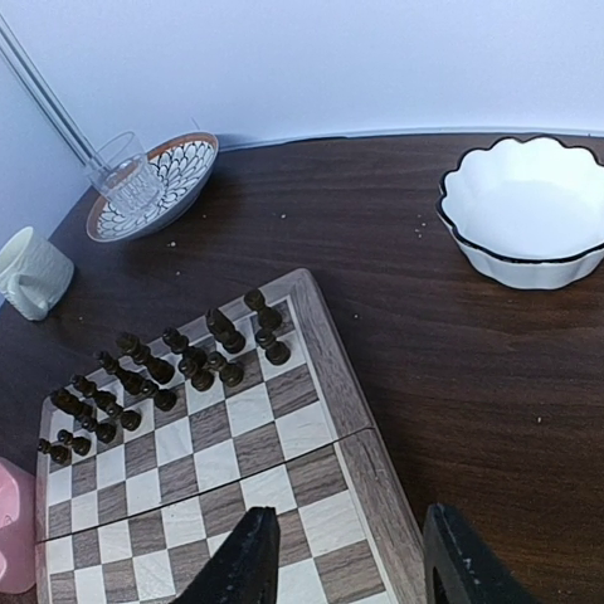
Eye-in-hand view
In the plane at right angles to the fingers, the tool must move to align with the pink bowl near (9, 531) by 26.1 cm to the left and 16.8 cm down.
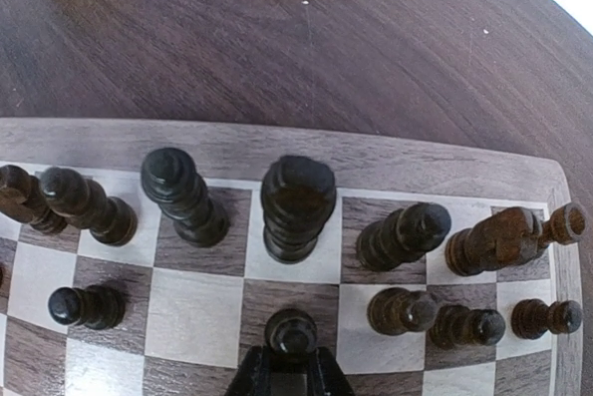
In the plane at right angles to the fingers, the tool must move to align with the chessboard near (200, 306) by 2.8 cm to the left and 1.1 cm up.
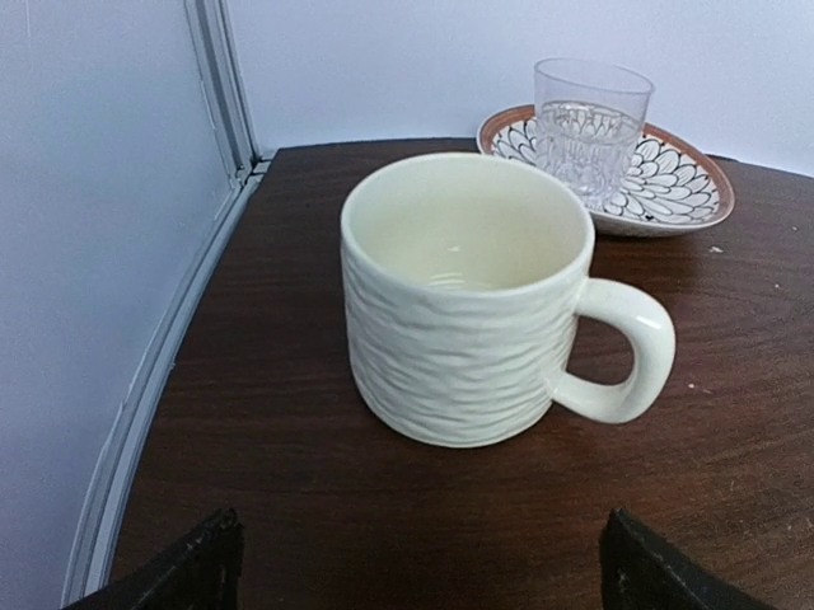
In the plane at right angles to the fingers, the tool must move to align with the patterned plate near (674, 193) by 20.6 cm to the right and 5.6 cm up.
